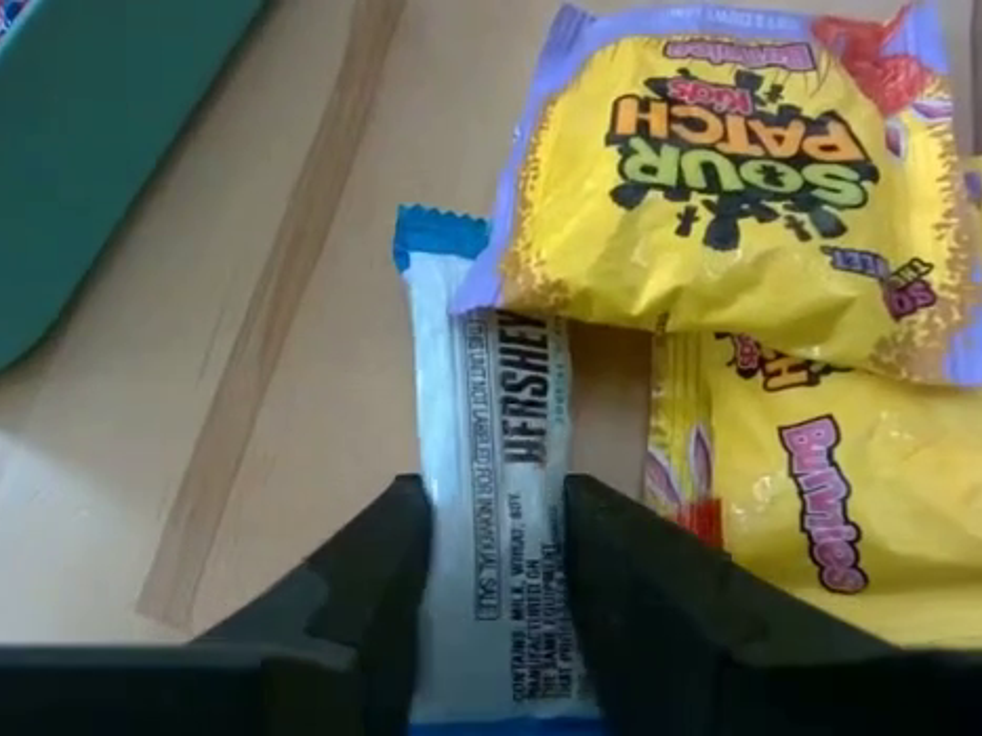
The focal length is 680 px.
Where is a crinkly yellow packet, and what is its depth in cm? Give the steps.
Position in the image: (730, 198)
Edges: (522, 129), (965, 198)
Size in pixels = sqrt((965 - 522)**2 + (198 - 129)**2) = 448 px
Real size ~ 6.8 cm
Depth = focal length * real size / size in pixels = 680 * 6.8 / 448 = 10.3 cm
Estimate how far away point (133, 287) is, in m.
0.155
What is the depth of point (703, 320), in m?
0.095
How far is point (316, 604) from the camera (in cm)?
6.5
